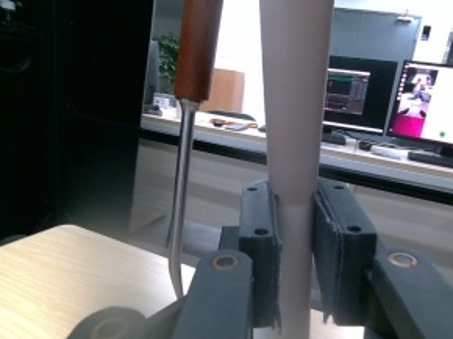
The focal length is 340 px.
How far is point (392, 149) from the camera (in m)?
1.637
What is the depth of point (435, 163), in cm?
142.8
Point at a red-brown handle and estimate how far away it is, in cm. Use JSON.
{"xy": [200, 17], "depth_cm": 14.5}
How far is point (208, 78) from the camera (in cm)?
15.5
